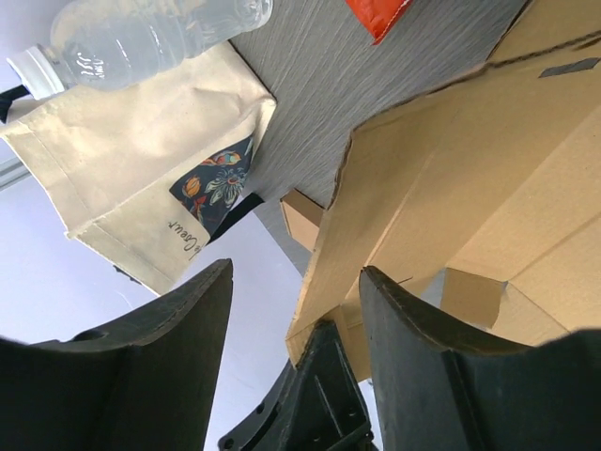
How much more remote from the camera is the spot at (21, 229) than the spot at (290, 348)? 0.423 meters
Quick one: depth of the spot at (84, 255)? 0.690 meters
depth of the spot at (407, 15) 0.236 meters
Checking: how far is the spot at (562, 269) from my camera right now? 0.253 meters
The spot at (3, 146) closer than 0.9 meters to the lens? (yes/no) yes
For the log: distance between the spot at (84, 255) and the spot at (562, 269)? 0.737 meters
